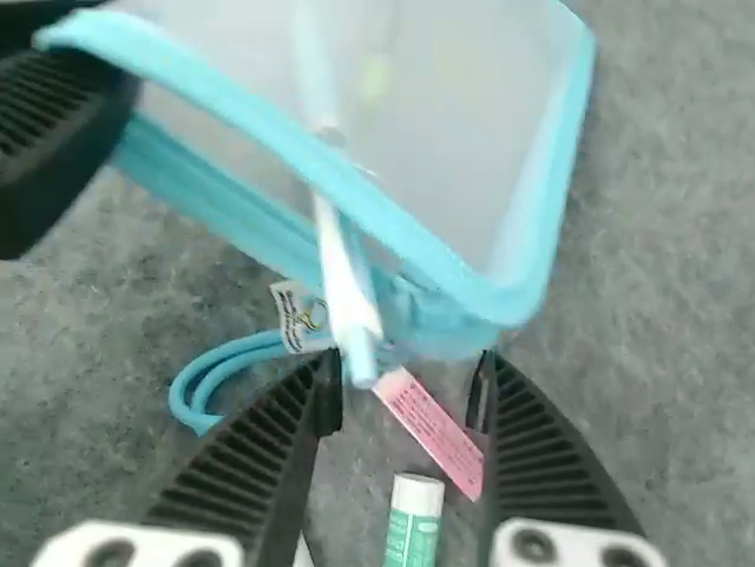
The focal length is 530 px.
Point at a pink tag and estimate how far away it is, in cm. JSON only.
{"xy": [431, 431], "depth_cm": 21.5}
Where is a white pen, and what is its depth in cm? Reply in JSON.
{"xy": [343, 285], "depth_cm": 12.5}
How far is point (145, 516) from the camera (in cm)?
7.9
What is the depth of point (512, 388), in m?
0.116
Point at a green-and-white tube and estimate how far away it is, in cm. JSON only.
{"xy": [407, 520], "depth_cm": 20.1}
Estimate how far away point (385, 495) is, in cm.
21.5
